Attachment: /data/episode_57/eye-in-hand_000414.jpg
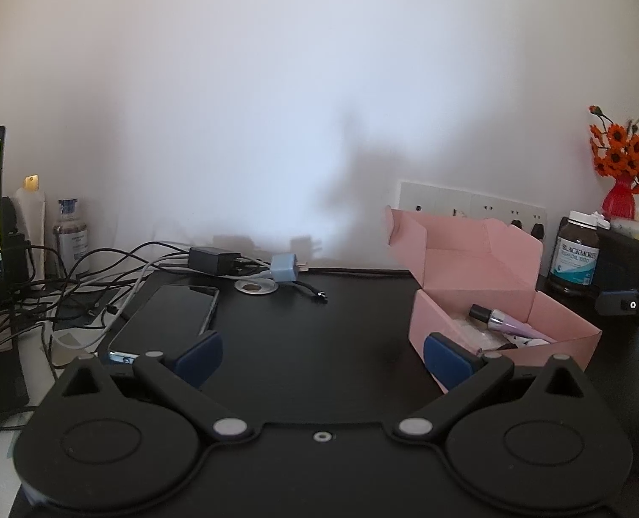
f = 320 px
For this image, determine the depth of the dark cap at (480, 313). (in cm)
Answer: 29.8 cm
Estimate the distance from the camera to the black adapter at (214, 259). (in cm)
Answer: 41.4 cm
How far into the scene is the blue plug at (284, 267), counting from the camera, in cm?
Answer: 41.9 cm
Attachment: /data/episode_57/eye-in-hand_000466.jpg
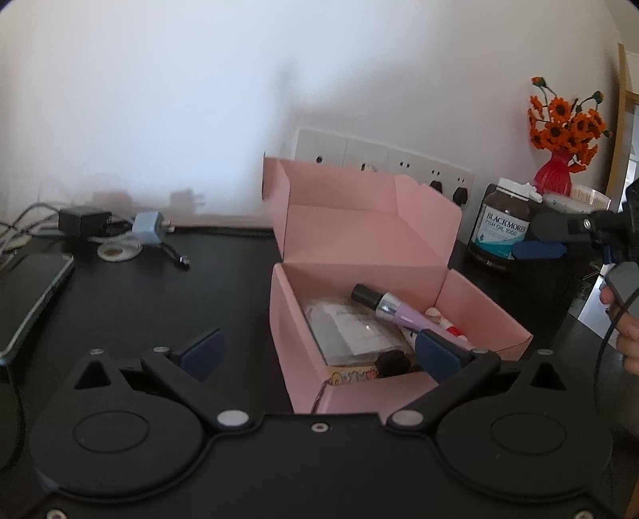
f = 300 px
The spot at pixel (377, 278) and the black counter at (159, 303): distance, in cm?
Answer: 19.3 cm
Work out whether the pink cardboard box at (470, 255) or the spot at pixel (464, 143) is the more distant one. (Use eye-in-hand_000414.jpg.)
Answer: the spot at pixel (464, 143)
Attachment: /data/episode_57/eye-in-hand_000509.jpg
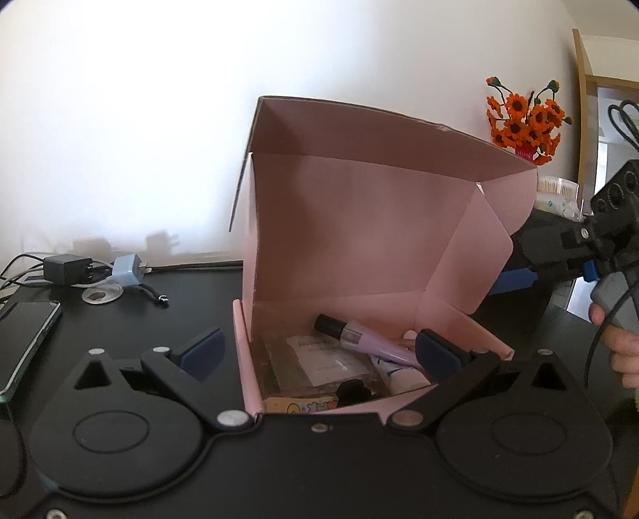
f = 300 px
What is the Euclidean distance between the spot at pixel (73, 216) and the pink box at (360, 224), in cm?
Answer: 42.9 cm
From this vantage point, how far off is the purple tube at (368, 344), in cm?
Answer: 20.8 cm
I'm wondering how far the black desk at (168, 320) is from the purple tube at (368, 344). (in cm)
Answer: 20.3 cm
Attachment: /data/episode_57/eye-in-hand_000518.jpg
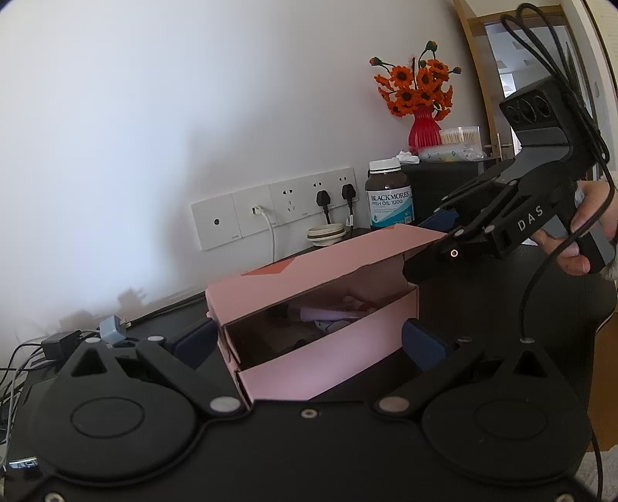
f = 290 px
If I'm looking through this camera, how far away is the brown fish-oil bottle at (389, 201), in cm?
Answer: 55.7 cm
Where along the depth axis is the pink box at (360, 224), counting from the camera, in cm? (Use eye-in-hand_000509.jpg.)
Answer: 19.2 cm
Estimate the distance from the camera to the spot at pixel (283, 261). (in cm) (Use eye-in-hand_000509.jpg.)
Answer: 19.5 cm
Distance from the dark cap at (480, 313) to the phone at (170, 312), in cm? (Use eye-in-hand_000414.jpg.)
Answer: 32.1 cm
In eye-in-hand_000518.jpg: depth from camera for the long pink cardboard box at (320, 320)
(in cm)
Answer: 25.9 cm
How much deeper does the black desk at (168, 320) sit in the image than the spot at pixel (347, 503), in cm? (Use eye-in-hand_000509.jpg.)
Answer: 24.0 cm
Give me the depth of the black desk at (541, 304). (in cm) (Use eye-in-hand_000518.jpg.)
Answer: 25.6 cm
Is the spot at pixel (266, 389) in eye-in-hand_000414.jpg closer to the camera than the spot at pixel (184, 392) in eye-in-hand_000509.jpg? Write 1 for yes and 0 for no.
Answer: 0
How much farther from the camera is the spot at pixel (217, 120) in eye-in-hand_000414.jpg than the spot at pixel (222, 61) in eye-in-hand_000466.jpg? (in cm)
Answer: 11.5 cm
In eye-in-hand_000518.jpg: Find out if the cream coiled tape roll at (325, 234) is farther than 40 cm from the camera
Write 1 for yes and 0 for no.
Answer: 1
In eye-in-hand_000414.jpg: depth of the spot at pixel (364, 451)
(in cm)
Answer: 5.3 cm
